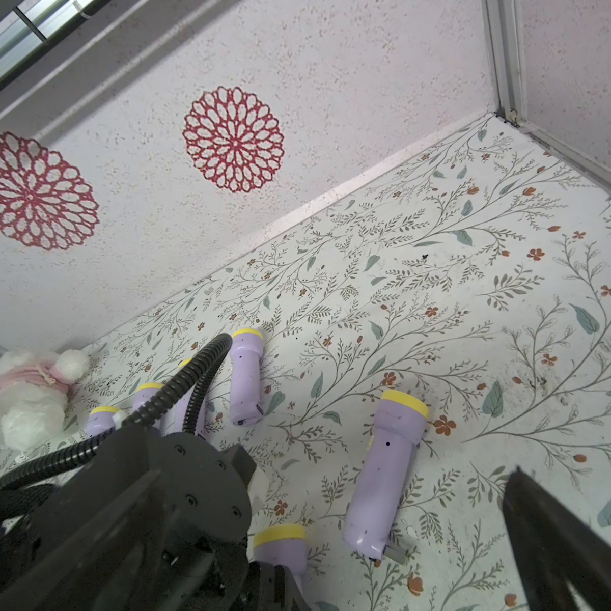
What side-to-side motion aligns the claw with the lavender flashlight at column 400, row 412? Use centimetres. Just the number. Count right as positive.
+5.3
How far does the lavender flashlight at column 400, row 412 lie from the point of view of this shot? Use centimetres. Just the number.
29.8
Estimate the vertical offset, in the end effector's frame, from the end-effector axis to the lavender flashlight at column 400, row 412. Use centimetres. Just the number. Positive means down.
+12.7
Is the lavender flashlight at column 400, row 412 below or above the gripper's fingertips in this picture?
above
